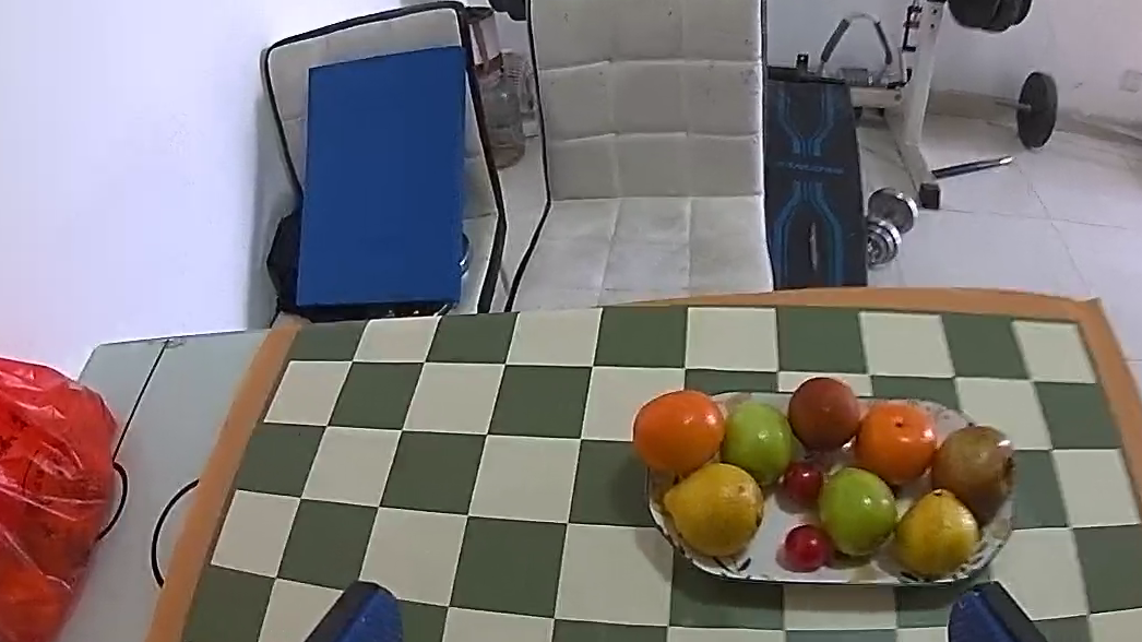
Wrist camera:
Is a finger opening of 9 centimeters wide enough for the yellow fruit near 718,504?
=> Yes
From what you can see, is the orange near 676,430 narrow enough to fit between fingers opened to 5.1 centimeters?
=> No
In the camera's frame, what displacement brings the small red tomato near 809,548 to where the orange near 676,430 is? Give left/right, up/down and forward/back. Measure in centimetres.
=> left 9.1, up 8.1, forward 1.0
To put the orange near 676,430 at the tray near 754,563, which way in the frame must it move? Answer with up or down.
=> down
